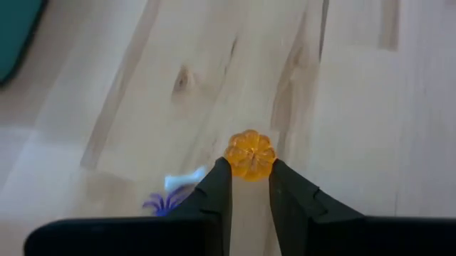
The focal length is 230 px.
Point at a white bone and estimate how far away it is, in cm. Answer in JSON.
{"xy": [174, 181], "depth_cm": 13.0}
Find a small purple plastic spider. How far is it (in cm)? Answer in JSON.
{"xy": [159, 210], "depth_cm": 12.7}
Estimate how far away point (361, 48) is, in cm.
14.2
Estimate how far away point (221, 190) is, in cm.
7.4
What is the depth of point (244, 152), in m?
0.101
